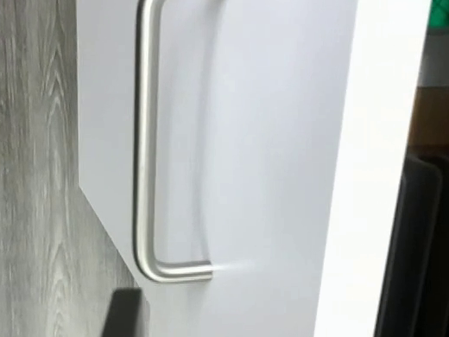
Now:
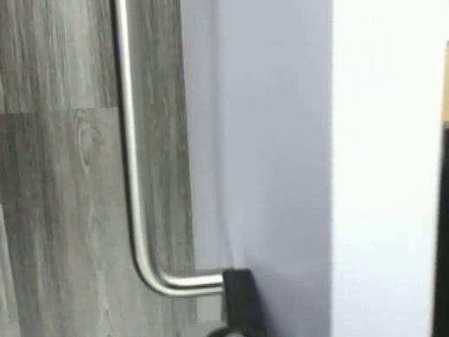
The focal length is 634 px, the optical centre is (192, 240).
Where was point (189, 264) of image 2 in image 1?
[7, 221]
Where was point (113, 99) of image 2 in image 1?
out of view
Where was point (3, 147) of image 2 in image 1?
out of view
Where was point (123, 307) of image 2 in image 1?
out of view
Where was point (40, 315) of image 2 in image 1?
out of view
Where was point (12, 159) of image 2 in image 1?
out of view
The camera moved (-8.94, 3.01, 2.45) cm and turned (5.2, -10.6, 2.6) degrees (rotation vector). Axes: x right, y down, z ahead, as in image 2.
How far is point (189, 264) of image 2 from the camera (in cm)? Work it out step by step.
Match in image 1: (7, 221)
Lens distortion: small
Corrected for the turn = (7, 221) rotated by (-5.2, 10.6, -2.6) degrees = (130, 284)
Disparity in x = 130 - 189 = -59 px
Pixels from centre = 130 - 192 = -62 px
Depth = (focal length * move right - pixels from centre * move ahead) / disparity = (634 * (-8.94) - (-62) * 2.45) / (-59) = (-5667.96 - (-151.9)) / (-59) = -5516.06 / (-59) = 93.5 cm
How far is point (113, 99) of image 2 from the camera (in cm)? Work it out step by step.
Match in image 1: out of view, so can't triangulate
Estimated depth ≈ 84.7 cm
